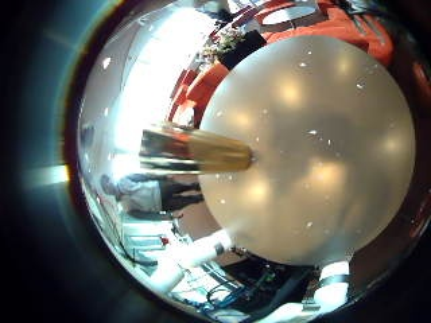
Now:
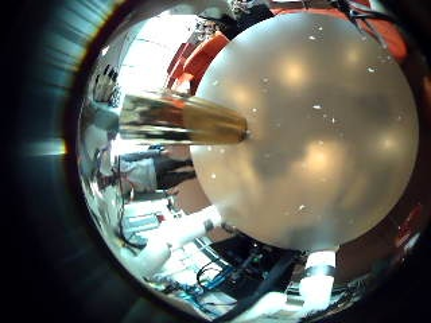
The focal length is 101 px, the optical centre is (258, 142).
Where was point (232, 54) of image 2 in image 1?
[232, 85]
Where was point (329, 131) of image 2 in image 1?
[327, 152]
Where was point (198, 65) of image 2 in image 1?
[200, 92]
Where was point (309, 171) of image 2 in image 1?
[312, 191]
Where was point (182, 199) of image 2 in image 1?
[187, 223]
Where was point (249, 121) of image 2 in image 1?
[253, 149]
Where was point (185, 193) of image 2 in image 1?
[190, 216]
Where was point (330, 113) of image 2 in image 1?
[326, 135]
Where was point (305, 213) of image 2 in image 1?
[313, 229]
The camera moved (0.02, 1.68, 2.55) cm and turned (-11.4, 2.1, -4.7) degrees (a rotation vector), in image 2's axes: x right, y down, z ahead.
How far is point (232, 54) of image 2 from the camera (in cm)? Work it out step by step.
In image 1: (232, 85)
Lens distortion: too large to triangulate
Depth by eye: about 33.7 cm
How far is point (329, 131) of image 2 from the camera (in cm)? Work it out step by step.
In image 1: (327, 152)
Lens distortion: too large to triangulate
Depth by eye: about 18.5 cm
